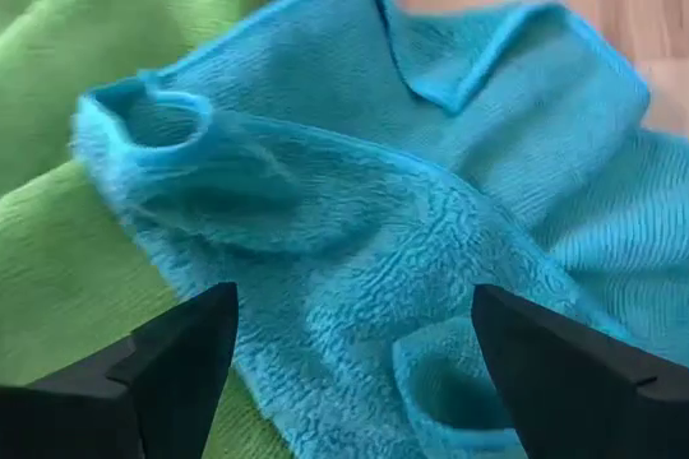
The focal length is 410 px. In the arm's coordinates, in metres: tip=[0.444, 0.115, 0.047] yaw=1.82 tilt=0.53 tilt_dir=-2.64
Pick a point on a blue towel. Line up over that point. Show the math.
Blue towel: pixel (424, 242)
Where the gripper would land: (364, 304)
Gap right in the image ≈ 0.019 m
Gap up in the image ≈ 0.019 m
Image right, in the arm's axes = (cos(yaw), sin(yaw)) = (cos(1.82), sin(1.82)) = (-0.247, 0.969)
Image up, in the arm's axes = (-sin(yaw), cos(yaw)) = (-0.969, -0.247)
Move = gap right · image right + gap up · image up = 0.019 · (-0.247, 0.969) + 0.019 · (-0.969, -0.247) = (-0.023, 0.014) m
Target = tip + move = (0.444, 0.115) + (-0.023, 0.014) = (0.421, 0.129) m
Distance to move = √((-0.023)² + 0.014²) = 0.027 m
Lined up before the move (within 0.02 m)? 0.027 ≥ 0.02, so no
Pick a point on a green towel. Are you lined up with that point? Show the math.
Green towel: pixel (0, 255)
Where the gripper would land: (364, 304)
Gap right in the image ≈ -0.093 m
Gap up in the image ≈ 0.012 m
Image right, in the arm's axes = (cos(yaw), sin(yaw)) = (cos(1.82), sin(1.82)) = (-0.247, 0.969)
Image up, in the arm's axes = (-sin(yaw), cos(yaw)) = (-0.969, -0.247)
Move = gap right · image right + gap up · image up = -0.093 · (-0.247, 0.969) + 0.012 · (-0.969, -0.247) = (0.011, -0.093) m
Target = tip + move = (0.444, 0.115) + (0.011, -0.093) = (0.455, 0.022) m
Distance to move = √(0.011² + (-0.093)²) = 0.094 m
Lined up (within 0.02 m)? 0.094 ≥ 0.02, so no
